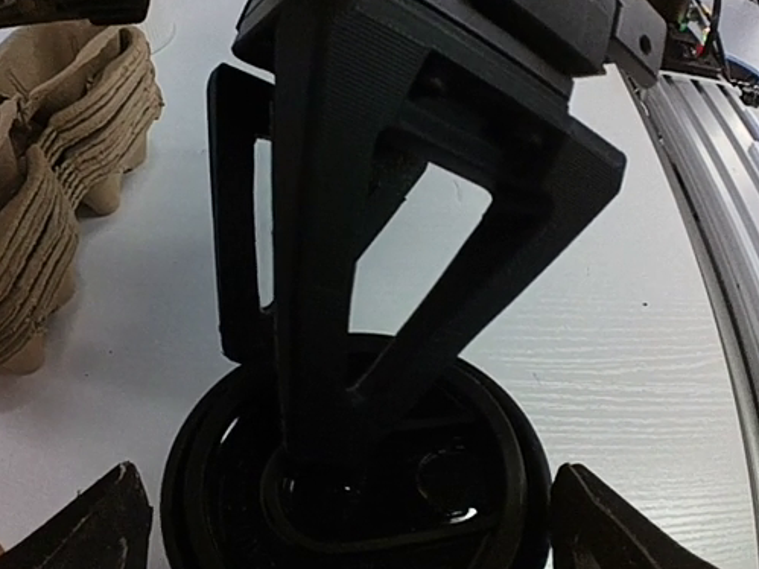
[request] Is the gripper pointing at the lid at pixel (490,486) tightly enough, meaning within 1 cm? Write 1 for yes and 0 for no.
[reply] 0
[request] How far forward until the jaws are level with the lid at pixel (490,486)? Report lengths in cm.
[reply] 0.9 cm
